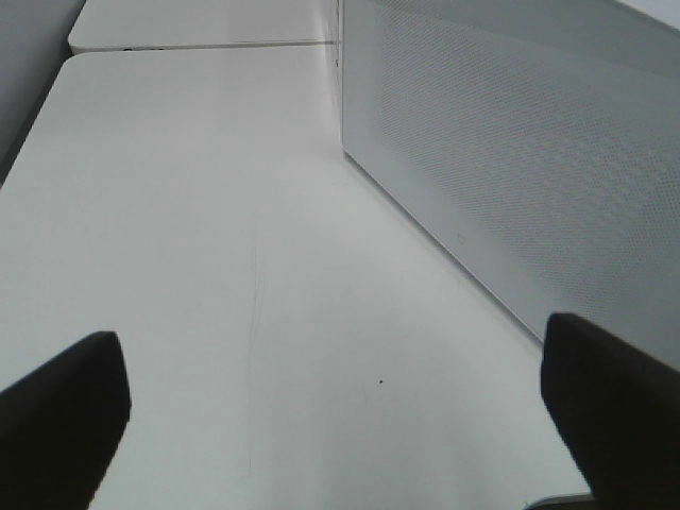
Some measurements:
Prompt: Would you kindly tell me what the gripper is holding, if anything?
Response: Nothing at all

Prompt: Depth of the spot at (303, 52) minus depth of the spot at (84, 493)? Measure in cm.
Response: ~58.5cm

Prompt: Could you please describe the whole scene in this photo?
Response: The photo looks down over a pale, smooth, mostly bare surface, with another pale surface beyond a seam at the back. An upright grey panel with a fine dotted texture runs along the right side. Dark, rounded shapes show at the lower left and lower right edges.

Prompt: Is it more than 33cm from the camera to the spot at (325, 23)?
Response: yes

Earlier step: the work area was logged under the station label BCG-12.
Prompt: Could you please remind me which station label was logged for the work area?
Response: BCG-12

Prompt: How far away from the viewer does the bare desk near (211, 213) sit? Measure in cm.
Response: ~50.0cm

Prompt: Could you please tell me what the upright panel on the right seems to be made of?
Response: It seems to be made of finely perforated metal or a similar mesh-like material.

